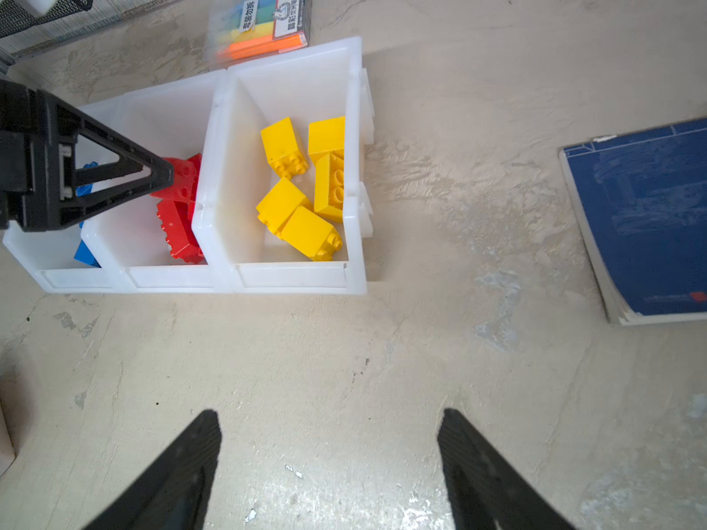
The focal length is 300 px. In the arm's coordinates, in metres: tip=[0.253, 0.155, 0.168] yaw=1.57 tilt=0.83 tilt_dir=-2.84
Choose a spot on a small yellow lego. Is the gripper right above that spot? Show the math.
Small yellow lego: pixel (286, 159)
Spot straight below the gripper: (387, 391)
Offset right in the picture ≈ -0.078 m
Offset up in the picture ≈ 0.192 m
Picture right, in the arm's axes = (cos(yaw), sin(yaw)) = (cos(1.57), sin(1.57)) = (0.001, 1.000)
Picture up, in the arm's axes = (-sin(yaw), cos(yaw)) = (-1.000, 0.001)
Move = offset right × picture right + offset up × picture up = -0.078 × (0.001, 1.000) + 0.192 × (-1.000, 0.001) = (-0.192, -0.078) m
Target = tip + move = (0.253, 0.155) + (-0.192, -0.078) = (0.061, 0.077) m
Length of the move = √((-0.192)² + (-0.078)²) = 0.207 m
Lined up (within 0.02 m)? 0.207 ≥ 0.02, so no
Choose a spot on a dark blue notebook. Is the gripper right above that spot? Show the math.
Dark blue notebook: pixel (666, 183)
Spot straight below the gripper: (387, 391)
Offset right in the picture ≈ 0.201 m
Offset up in the picture ≈ 0.129 m
Picture right, in the arm's axes = (cos(yaw), sin(yaw)) = (cos(1.57), sin(1.57)) = (0.001, 1.000)
Picture up, in the arm's axes = (-sin(yaw), cos(yaw)) = (-1.000, 0.001)
Move = offset right × picture right + offset up × picture up = 0.201 × (0.001, 1.000) + 0.129 × (-1.000, 0.001) = (-0.129, 0.201) m
Target = tip + move = (0.253, 0.155) + (-0.129, 0.201) = (0.124, 0.356) m
Length of the move = √((-0.129)² + 0.201²) = 0.239 m
Lined up (within 0.02 m)? 0.239 ≥ 0.02, so no
